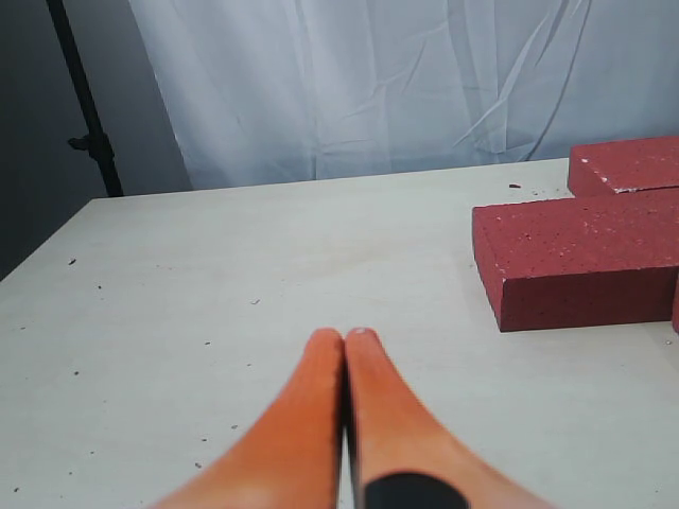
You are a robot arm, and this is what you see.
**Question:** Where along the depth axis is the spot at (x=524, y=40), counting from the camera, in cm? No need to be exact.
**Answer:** Roughly 67 centimetres

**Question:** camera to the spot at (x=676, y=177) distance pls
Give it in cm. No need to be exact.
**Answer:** Roughly 49 centimetres

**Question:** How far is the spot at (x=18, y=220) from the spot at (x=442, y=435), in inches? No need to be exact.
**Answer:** Roughly 38 inches

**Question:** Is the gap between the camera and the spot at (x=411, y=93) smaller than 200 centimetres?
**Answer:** Yes

